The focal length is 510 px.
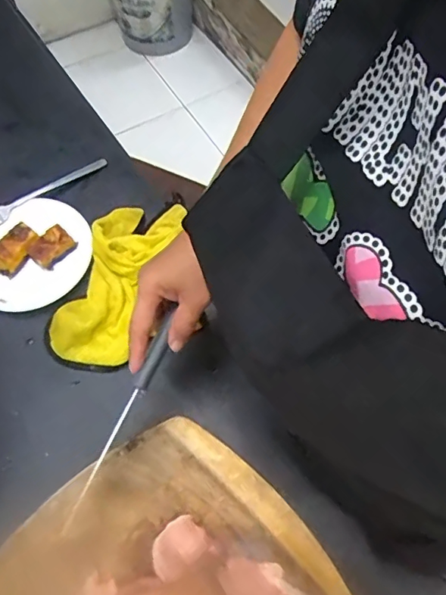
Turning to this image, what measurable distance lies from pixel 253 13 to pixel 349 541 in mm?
1575

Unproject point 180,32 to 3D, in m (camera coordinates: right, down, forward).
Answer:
(-0.146, -0.915, 1.698)

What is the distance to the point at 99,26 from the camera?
73.47 inches

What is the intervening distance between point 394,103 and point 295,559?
1.300ft

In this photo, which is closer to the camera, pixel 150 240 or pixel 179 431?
pixel 179 431

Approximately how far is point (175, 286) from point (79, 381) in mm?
195

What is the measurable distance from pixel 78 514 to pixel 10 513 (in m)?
0.081

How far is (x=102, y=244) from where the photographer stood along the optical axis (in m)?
0.589

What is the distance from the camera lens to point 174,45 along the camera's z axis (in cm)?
170.3

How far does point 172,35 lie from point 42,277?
55.22 inches

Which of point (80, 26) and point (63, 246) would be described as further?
point (80, 26)

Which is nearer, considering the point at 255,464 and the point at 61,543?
the point at 61,543

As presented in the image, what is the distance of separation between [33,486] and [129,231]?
29.1 centimetres

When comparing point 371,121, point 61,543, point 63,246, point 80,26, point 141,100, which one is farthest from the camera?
point 80,26

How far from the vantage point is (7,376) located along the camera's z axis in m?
0.564

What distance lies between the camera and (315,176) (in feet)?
0.849

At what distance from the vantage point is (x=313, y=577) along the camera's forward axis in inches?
17.79

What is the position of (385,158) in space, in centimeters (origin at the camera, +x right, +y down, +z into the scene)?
(7.3, -6.3, 22.3)

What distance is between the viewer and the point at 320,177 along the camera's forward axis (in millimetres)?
255

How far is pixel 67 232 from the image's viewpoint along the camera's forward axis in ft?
1.973

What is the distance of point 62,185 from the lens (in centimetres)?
65.8

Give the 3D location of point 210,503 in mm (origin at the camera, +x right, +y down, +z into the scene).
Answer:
(-11, 187, 478)

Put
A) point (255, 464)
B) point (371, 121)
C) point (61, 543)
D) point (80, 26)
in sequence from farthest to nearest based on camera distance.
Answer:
point (80, 26)
point (255, 464)
point (61, 543)
point (371, 121)
